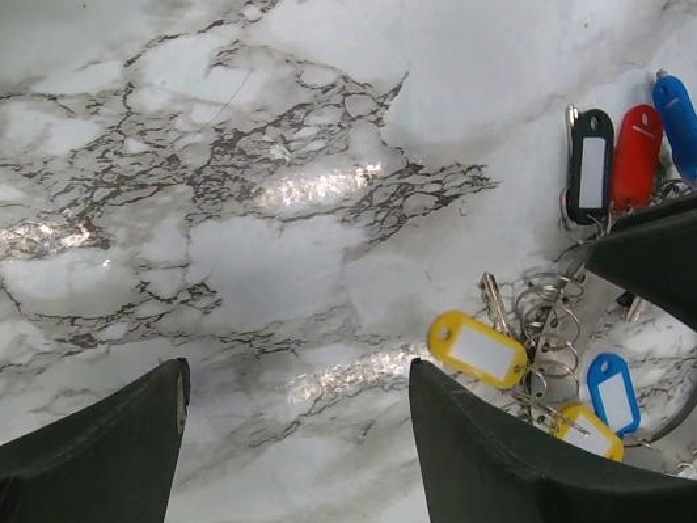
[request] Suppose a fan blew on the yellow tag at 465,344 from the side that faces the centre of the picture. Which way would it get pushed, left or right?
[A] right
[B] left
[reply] [A]
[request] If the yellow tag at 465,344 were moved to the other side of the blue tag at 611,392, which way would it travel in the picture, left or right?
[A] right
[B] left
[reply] [A]
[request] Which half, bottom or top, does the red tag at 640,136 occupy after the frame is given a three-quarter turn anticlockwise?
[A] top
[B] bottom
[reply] [B]
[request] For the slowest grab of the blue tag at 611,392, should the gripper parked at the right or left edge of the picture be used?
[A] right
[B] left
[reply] [B]
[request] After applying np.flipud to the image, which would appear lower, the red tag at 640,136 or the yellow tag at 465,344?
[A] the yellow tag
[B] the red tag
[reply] [B]
